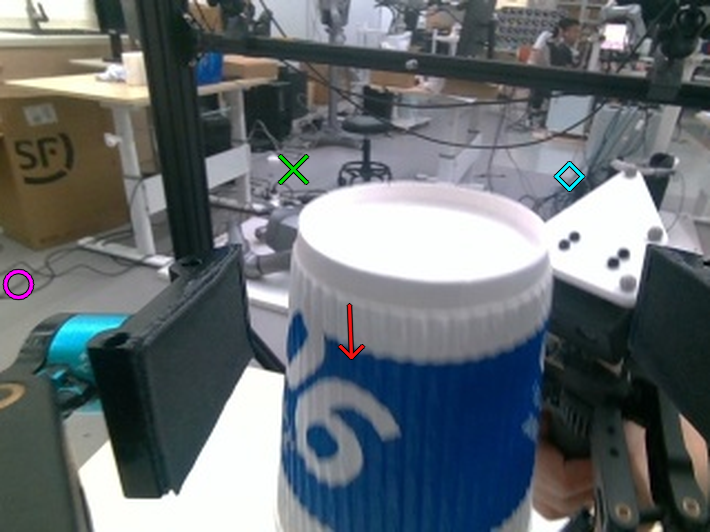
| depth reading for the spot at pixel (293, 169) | 133.2 inches |
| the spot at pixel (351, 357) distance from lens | 3.6 inches |
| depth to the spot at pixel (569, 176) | 121.0 inches |
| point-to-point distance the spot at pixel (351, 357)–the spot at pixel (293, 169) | 133.4 inches |
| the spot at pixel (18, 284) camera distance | 78.9 inches |
